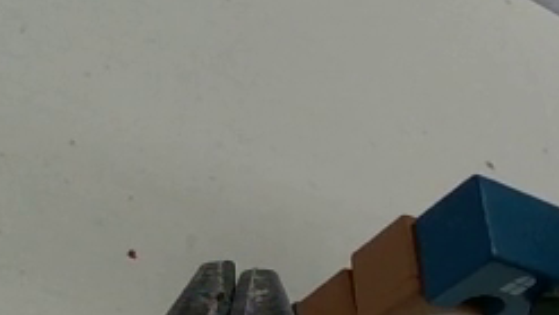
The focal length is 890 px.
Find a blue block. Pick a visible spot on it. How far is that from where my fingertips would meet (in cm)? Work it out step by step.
Where the fingertips would meet: pixel (240, 288), depth ≈ 14.9 cm
Blue block: pixel (494, 245), depth ≈ 24.6 cm
Ahead = object depth − fingertip depth = 24.6 − 14.9 = 9.7 cm
Right of the fingertips ≈ 6.7 cm
Down from the fingertips ≈ -0.1 cm
Straight-line distance = √(ahead² + right² + down²) = √(9.7² + 6.7² + (-0.1)²) = 11.8 cm
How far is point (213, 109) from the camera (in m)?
0.461
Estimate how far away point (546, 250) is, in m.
0.258
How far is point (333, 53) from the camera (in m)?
0.548
